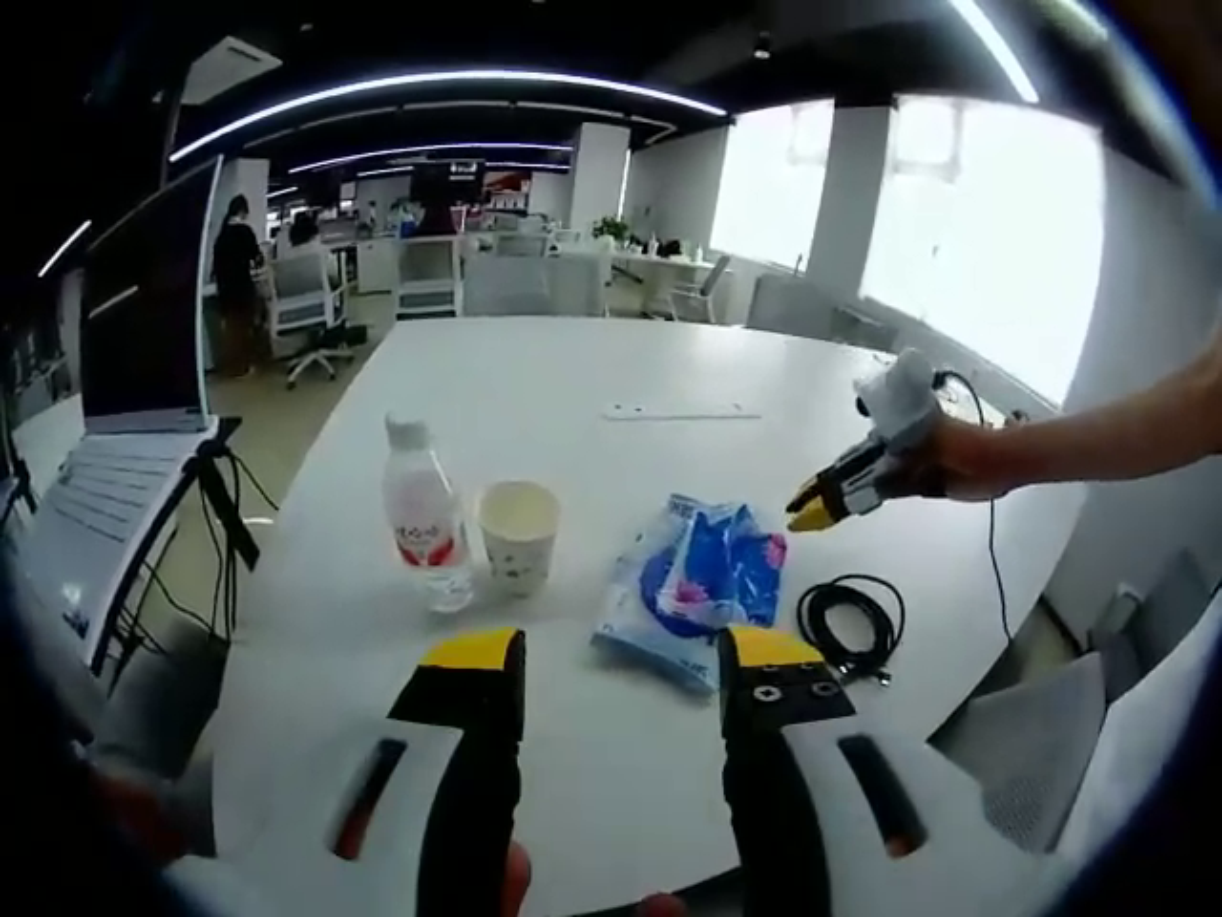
> The paper cup seen at (520, 511) length?
~99 mm.
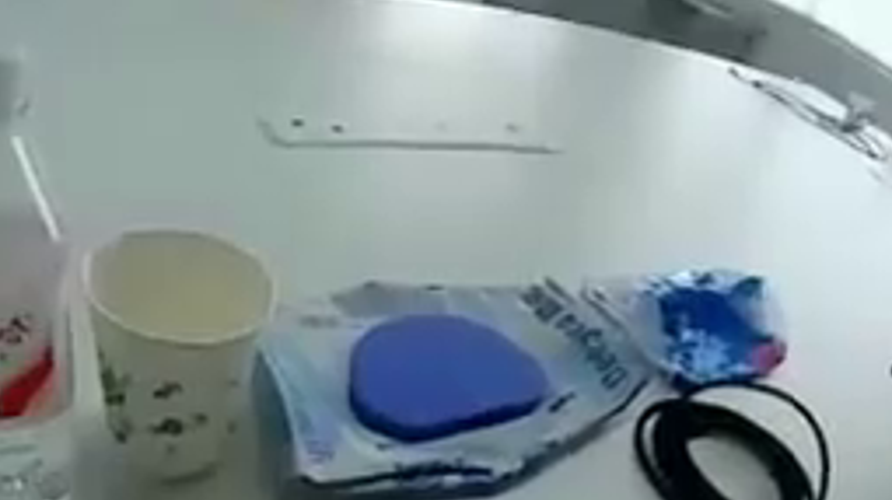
> The cup seen at (180, 298) length?
~97 mm.
